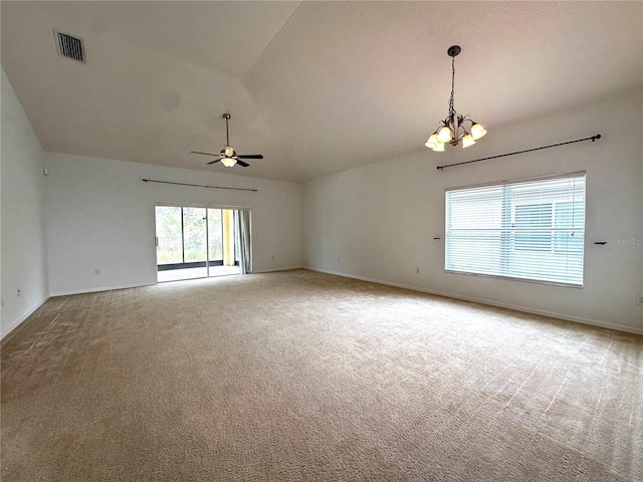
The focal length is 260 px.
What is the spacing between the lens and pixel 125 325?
11.8ft

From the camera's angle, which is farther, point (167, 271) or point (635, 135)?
point (167, 271)

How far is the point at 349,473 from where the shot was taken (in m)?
1.37

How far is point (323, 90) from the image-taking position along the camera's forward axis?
4180 mm

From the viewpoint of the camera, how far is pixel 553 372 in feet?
7.77

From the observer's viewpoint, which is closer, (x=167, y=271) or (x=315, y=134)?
(x=315, y=134)

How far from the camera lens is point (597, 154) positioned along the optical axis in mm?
3506

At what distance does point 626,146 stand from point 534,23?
204cm

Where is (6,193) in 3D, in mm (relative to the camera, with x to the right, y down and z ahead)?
(-3999, -606, 3340)

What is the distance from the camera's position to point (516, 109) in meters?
3.88

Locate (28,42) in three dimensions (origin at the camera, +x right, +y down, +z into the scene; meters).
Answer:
(-3.49, -2.37, 3.14)

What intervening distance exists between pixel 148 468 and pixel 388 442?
1.34 meters

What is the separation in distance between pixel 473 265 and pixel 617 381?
2.68 m

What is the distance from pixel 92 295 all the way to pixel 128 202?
2127 millimetres

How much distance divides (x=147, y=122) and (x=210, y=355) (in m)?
4.46

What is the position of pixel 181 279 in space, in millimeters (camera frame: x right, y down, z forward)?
(-3669, 1013, 6887)

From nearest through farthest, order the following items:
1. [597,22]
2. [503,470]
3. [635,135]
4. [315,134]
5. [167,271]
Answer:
[503,470] < [597,22] < [635,135] < [315,134] < [167,271]

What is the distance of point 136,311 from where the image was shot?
13.9 feet

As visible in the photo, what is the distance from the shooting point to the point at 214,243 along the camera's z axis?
27.2 feet

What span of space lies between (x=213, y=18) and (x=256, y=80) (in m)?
1.16

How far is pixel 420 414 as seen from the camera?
6.00ft

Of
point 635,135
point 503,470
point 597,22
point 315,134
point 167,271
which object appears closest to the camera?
point 503,470

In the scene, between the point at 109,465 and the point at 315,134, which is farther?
the point at 315,134
